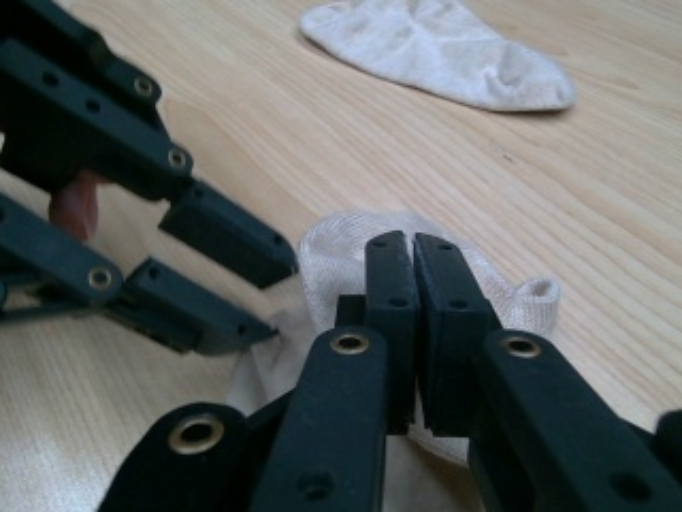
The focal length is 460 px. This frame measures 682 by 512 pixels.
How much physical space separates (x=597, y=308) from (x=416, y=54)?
0.620 ft

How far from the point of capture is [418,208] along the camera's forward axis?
0.199m

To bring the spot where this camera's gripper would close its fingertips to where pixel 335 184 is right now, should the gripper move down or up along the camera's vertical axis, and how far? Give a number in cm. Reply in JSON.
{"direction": "up", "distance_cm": 3.8}

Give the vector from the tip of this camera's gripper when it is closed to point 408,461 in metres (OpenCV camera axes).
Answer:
(0.001, 0.044, 0.001)

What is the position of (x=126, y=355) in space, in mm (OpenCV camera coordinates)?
(-70, 33, 157)

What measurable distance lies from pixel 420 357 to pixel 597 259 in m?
0.131

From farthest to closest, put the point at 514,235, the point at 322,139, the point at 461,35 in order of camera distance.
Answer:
the point at 461,35 > the point at 322,139 > the point at 514,235

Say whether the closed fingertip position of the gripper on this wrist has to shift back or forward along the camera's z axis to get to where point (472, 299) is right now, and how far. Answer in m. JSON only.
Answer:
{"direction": "back", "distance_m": 0.033}

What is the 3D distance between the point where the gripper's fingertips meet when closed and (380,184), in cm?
10.4

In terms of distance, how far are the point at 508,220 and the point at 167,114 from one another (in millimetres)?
179

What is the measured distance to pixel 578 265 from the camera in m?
0.177

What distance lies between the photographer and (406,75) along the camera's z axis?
0.869 feet

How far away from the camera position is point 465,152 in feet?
0.731

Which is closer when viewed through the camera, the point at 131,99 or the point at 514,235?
the point at 131,99

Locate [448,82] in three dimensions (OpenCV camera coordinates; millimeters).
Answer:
(62, -99, 259)

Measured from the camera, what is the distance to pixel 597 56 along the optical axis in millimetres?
284

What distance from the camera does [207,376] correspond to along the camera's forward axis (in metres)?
0.151

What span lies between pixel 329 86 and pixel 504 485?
0.236 m

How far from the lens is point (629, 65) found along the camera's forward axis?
0.912 feet

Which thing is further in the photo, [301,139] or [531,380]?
[301,139]

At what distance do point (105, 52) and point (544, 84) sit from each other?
206 millimetres

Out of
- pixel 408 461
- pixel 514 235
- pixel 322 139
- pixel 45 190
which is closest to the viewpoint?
pixel 408 461

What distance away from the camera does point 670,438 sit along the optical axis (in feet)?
0.174

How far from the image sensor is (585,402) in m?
0.057

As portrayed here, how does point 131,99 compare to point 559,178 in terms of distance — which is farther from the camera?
point 559,178

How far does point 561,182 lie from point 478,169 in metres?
0.039

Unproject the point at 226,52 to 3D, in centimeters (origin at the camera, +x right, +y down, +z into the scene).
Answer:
(-6.9, -12.4, 28.6)
